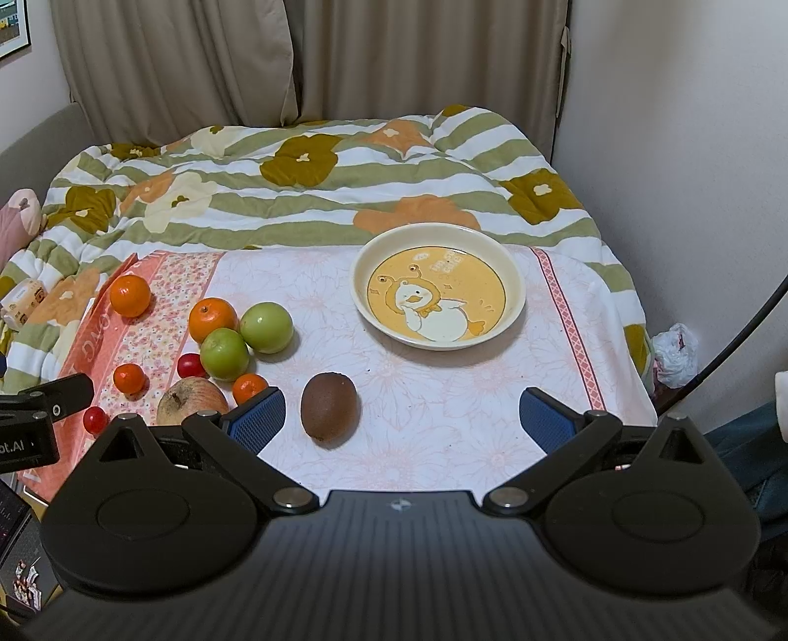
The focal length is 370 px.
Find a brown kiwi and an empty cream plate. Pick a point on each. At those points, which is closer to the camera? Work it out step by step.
Brown kiwi: at (329, 406), depth ~ 30.8 cm
Empty cream plate: at (512, 276), depth ~ 42.7 cm
Comparison: 30.8 < 42.7
Answer: brown kiwi
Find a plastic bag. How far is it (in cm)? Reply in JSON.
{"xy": [677, 350], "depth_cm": 68.3}
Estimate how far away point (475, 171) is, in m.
0.934
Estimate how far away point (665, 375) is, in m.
0.680
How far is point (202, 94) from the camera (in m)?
1.150
